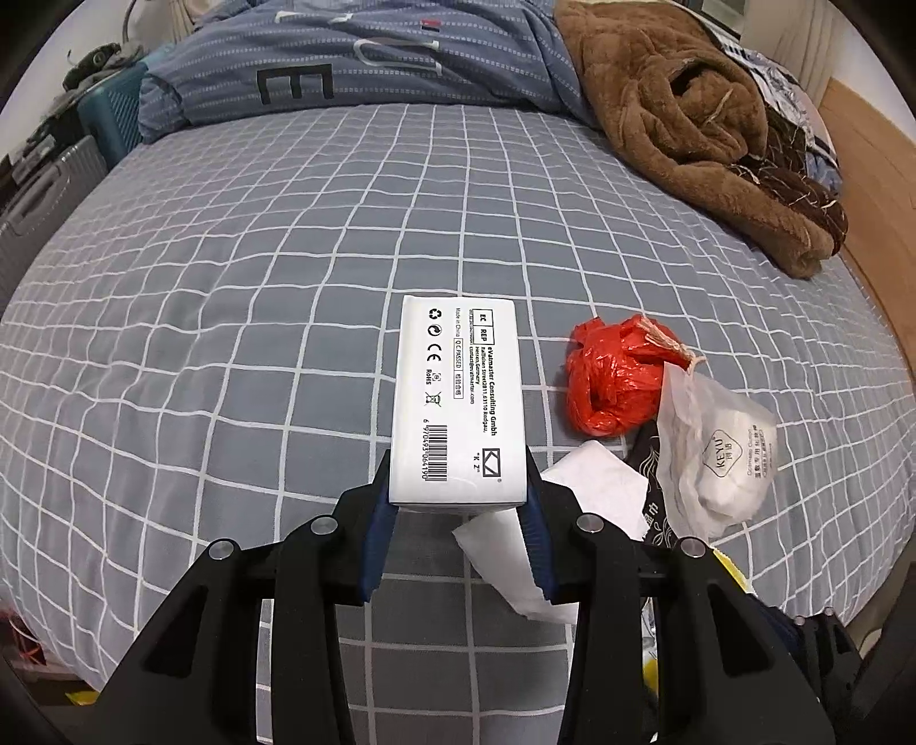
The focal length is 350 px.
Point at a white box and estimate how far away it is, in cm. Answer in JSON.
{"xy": [458, 402], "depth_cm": 10.4}
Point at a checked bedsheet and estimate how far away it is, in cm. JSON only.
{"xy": [229, 287], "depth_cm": 22.8}
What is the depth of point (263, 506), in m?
0.155
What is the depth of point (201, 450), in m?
0.161
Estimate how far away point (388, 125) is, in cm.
43.2
